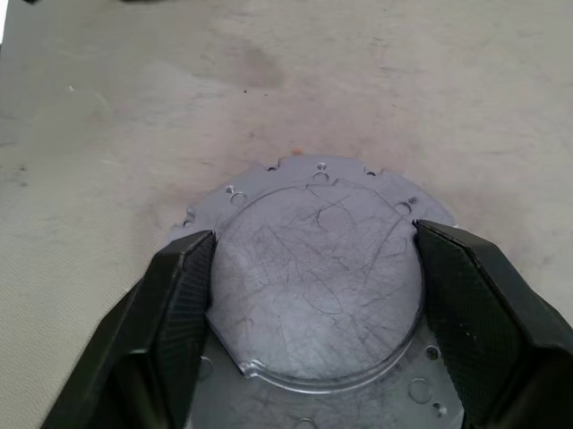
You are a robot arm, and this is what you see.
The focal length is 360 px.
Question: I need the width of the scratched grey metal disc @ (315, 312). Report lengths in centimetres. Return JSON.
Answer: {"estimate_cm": 6.8}

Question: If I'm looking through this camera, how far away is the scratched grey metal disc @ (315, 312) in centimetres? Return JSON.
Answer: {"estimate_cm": 8.5}

